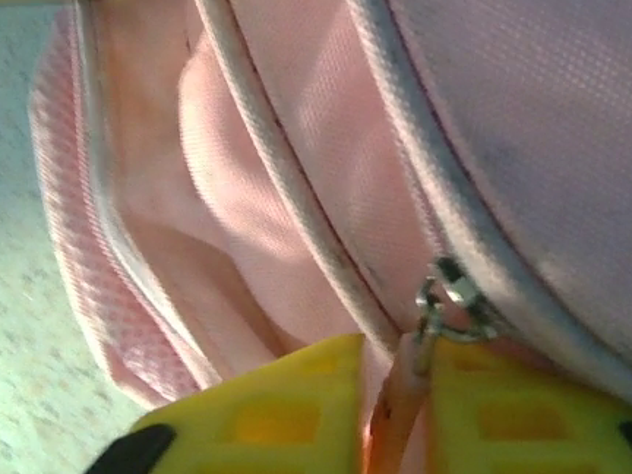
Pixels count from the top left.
the bag at (536, 47) side relative to gripper (left/right):
Right.
